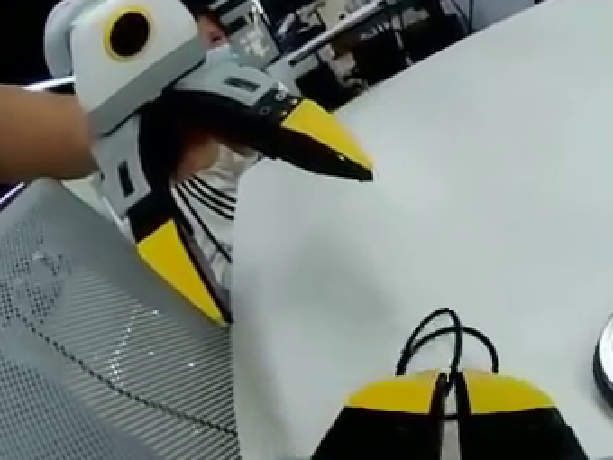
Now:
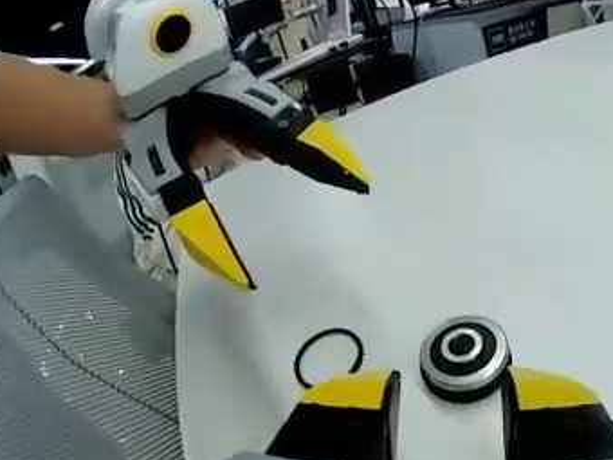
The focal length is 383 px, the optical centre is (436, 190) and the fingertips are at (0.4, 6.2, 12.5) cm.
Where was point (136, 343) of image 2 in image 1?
[182, 354]
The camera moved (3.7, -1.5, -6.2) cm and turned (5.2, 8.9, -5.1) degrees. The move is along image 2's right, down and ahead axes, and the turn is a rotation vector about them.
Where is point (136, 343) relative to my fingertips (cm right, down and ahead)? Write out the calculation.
Same point in image 1: (182, 354)
Lens distortion: too large to triangulate
Depth ≈ 21.2 cm
Right of the camera ≈ -23.4 cm
Down from the camera ≈ 11.9 cm
From the fingertips = (right, down, depth) − fingertips = (-23.4, 11.9, 21.2) − (0.4, 6.2, 12.5) = (-23.8, 5.7, 8.7) cm
Between the fingers? no
